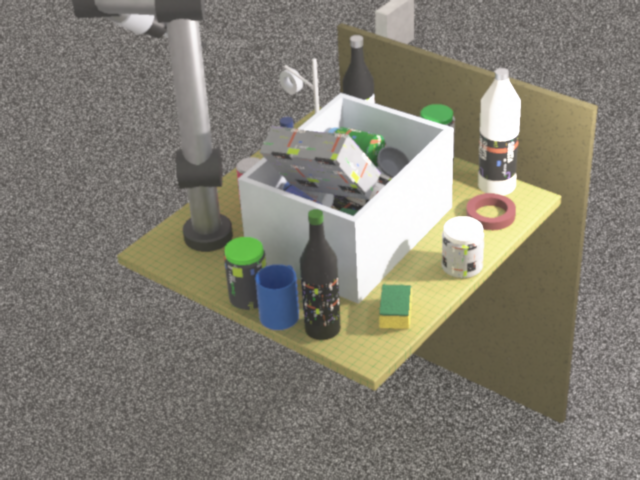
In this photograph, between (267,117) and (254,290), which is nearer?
(254,290)

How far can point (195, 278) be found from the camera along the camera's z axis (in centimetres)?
280.9

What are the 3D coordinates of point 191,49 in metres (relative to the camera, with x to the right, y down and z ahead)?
(-0.265, -0.393, 2.616)

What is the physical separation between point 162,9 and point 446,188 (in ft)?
2.575

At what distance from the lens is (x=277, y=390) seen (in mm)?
3735

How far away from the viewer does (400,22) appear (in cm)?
518.9

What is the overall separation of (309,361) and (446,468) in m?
0.581

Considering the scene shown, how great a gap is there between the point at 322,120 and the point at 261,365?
1.130m

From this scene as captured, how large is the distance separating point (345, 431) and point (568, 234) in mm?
883

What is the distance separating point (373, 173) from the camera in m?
2.694

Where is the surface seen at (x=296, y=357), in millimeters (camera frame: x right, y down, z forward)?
(-71, 356, 3841)

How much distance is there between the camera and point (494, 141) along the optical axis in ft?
9.533

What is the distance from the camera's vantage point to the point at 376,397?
3.692 m

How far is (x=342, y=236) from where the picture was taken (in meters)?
2.628

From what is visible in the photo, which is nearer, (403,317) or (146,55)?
(403,317)

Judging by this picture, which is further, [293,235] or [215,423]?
[215,423]

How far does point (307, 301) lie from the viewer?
2579 mm

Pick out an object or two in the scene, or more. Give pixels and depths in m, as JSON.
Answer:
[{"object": "bottle", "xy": [499, 136], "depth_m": 2.894}, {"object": "sponge", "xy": [395, 306], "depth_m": 2.641}]
